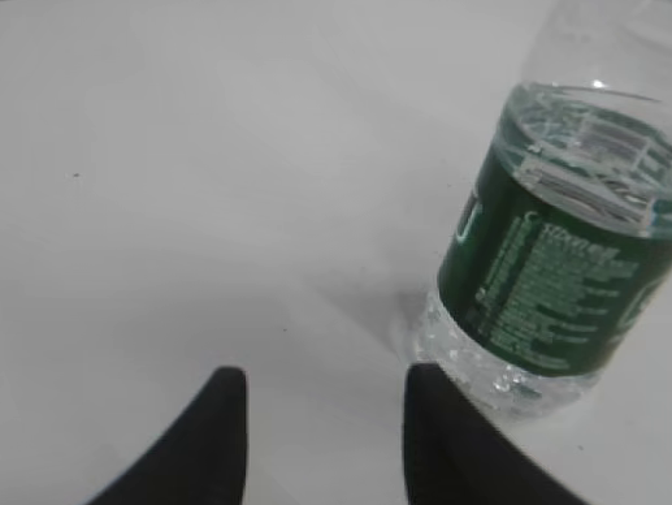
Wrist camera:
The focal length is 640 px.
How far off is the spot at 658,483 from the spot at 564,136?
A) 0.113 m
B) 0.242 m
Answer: A) 0.113 m
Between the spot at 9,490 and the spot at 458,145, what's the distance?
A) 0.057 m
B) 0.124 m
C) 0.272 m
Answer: C) 0.272 m
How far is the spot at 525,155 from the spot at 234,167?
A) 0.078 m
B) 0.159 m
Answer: B) 0.159 m
